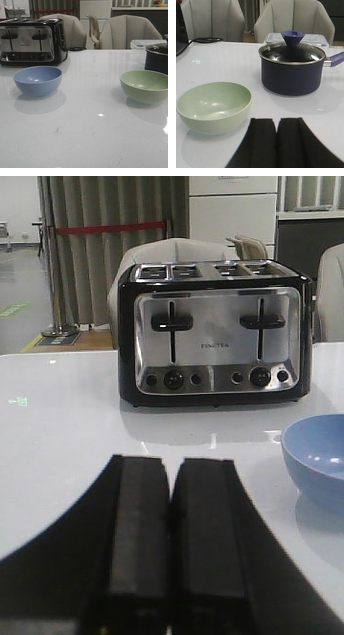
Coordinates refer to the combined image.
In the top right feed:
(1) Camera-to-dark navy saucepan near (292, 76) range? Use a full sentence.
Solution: The dark navy saucepan near (292, 76) sits 46.8 cm from the camera.
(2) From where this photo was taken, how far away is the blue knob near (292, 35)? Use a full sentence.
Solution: By my estimate, the blue knob near (292, 35) is 49.1 cm from the camera.
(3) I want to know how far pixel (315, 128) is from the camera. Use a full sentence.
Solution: The image puts pixel (315, 128) at a depth of 39.4 cm.
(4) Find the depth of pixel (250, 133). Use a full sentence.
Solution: Pixel (250, 133) appears at a camera distance of 9.8 cm.
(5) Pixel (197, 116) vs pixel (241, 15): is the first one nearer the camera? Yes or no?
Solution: yes
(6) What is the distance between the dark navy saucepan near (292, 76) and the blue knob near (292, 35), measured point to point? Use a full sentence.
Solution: Measured point to point, the dark navy saucepan near (292, 76) and the blue knob near (292, 35) are 10.2 cm apart.
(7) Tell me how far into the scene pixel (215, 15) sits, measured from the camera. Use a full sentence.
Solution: Looking through the camera, pixel (215, 15) is about 154.2 cm away.
